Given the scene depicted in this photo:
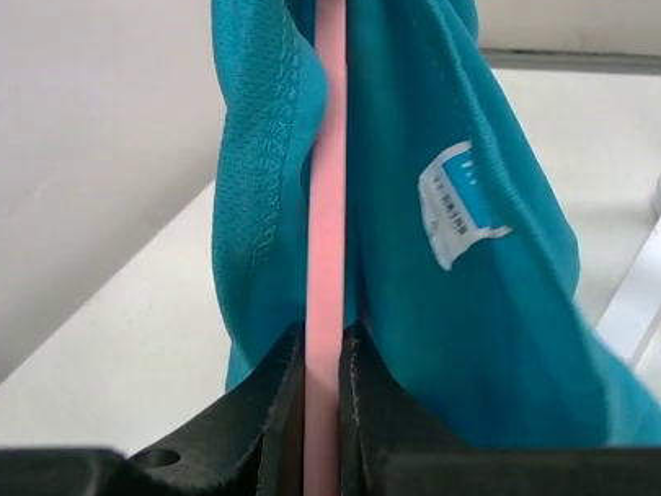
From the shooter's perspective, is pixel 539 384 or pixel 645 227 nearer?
pixel 539 384

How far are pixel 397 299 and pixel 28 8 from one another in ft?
2.08

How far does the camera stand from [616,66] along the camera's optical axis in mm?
636

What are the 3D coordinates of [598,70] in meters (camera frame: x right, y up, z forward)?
(0.271, 0.179, 0.644)

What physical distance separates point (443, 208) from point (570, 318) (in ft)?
0.13

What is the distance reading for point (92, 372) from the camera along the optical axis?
619 millimetres

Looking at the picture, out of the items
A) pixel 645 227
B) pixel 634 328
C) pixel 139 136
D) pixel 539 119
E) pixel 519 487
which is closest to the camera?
pixel 519 487

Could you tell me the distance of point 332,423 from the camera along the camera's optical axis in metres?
0.12

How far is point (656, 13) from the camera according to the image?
59.9cm

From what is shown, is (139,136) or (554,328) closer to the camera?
(554,328)

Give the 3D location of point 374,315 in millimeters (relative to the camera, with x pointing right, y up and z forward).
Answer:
(11, -17, 159)

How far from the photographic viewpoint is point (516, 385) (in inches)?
6.29

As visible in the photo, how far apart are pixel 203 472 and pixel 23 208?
0.70m

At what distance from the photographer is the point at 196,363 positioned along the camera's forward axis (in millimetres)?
569

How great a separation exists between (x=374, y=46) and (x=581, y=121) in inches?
20.08

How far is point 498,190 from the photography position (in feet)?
0.48

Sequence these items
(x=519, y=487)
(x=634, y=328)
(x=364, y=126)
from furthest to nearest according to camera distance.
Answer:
(x=634, y=328), (x=364, y=126), (x=519, y=487)

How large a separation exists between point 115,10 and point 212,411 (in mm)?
703

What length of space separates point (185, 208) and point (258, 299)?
2.302 feet

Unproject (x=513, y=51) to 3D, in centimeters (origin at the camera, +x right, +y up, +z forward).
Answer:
(21.0, 22.5, 73.3)

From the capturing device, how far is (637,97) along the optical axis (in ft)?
1.93

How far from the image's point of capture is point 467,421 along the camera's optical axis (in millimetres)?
165

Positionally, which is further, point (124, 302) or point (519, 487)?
point (124, 302)
